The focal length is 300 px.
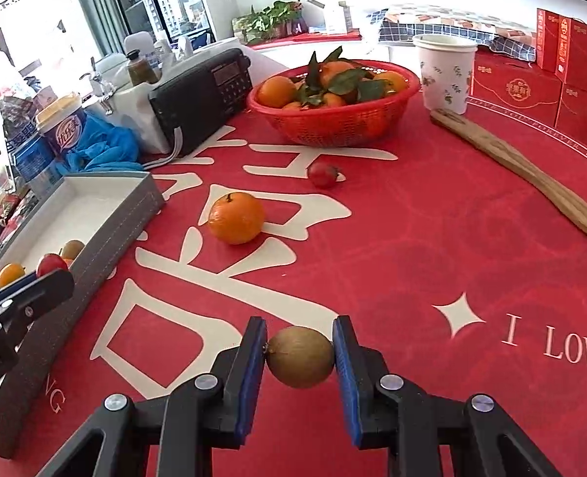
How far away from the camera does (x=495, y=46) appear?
905 millimetres

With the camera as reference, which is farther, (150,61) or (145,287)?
(150,61)

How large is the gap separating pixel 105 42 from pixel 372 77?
2584mm

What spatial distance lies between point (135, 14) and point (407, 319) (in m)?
2.814

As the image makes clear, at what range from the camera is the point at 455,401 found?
0.066 metres

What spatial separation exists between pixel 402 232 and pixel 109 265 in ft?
0.738

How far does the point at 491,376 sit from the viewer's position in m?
0.109

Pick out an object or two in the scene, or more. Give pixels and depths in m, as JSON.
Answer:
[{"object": "kiwi", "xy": [300, 355], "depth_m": 0.100}, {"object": "tabletop", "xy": [443, 246], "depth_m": 0.168}]

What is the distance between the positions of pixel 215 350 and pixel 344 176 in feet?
0.526

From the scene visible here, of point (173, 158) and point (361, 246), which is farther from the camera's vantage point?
point (173, 158)

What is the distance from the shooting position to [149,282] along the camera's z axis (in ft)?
0.654

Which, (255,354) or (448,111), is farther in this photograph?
(448,111)

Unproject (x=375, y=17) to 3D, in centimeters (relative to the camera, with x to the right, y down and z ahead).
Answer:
(39.7, -109.7, 116.2)

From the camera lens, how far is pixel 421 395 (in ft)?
0.217

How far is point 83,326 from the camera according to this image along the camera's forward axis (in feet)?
0.600

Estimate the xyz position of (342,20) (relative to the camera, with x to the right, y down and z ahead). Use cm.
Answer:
(26.1, -119.5, 132.5)

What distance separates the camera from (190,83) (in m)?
0.294

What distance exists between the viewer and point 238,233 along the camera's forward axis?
19.0 centimetres
